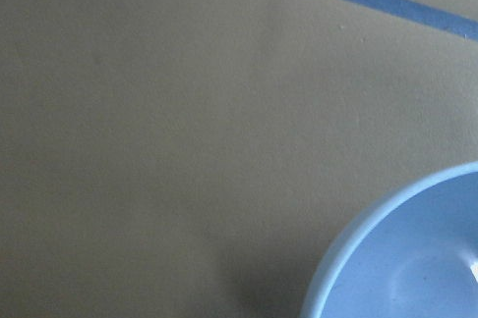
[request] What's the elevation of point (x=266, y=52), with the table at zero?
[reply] Its height is 0.0 inches.
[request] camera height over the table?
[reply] The camera is at 8.2 inches.
